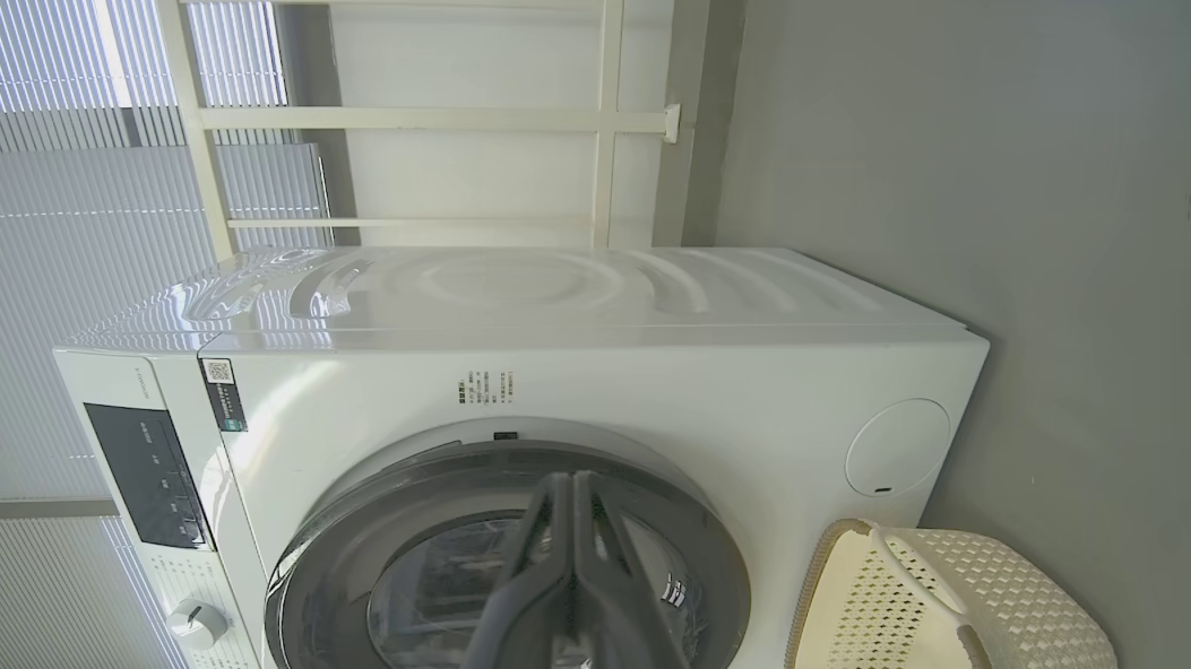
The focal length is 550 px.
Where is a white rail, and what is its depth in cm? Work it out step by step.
Pixel: (603, 120)
Edges: (184, 127), (676, 127)
Size in the image = 676 - 184 = 492 px
Actual size: about 81.8 cm
Distance = focal length * actual size / size in the image = 550 * 81.8 / 492 = 91.4 cm
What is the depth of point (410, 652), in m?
0.563
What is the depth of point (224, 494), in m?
0.456
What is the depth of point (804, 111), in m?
0.716
